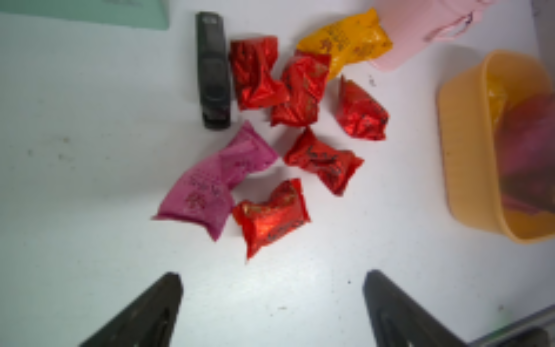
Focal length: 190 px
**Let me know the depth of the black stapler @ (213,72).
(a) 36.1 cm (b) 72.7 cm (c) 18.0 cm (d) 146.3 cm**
c

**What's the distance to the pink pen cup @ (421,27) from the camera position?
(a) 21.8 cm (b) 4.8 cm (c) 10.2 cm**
a

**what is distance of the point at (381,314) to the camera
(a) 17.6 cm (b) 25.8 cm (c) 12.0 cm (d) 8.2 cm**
d

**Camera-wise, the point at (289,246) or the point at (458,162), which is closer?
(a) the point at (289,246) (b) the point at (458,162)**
a

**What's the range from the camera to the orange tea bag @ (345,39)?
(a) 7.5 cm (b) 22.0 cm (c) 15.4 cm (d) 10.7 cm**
b

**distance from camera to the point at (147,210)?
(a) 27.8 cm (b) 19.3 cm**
b

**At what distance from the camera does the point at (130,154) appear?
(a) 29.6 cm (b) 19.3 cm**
b

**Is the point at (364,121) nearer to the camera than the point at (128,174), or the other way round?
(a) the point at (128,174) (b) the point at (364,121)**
a

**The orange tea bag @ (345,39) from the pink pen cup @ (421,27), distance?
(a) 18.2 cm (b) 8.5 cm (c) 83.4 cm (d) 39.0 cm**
b

